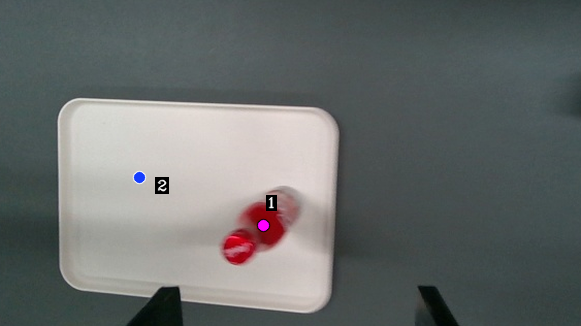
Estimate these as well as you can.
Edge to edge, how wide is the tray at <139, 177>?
Something like 264 millimeters.

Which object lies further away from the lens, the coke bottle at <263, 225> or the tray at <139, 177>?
The tray, by depth.

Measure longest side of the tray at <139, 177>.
I'd put the tray at <139, 177> at 376 millimeters.

